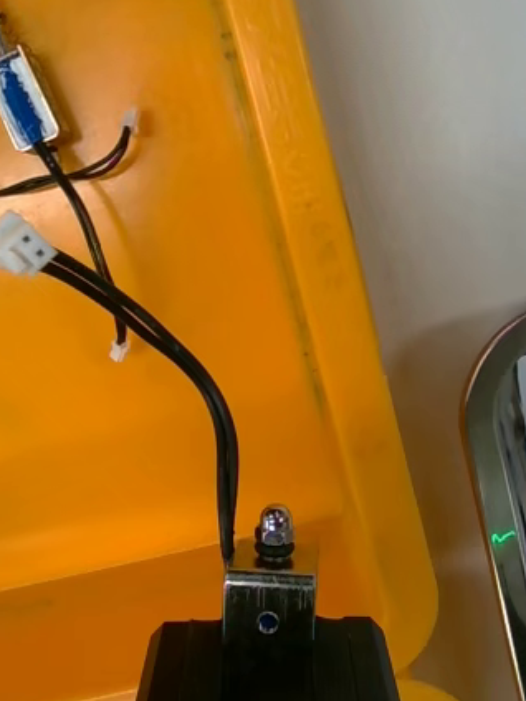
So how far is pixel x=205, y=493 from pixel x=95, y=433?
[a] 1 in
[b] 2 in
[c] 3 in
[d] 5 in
b
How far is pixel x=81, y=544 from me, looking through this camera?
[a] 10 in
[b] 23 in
a
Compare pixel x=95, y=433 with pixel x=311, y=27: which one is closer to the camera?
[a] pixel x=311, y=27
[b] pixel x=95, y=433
a
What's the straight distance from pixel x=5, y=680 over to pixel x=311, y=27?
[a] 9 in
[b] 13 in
a
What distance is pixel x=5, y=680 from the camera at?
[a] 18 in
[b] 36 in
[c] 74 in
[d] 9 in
d
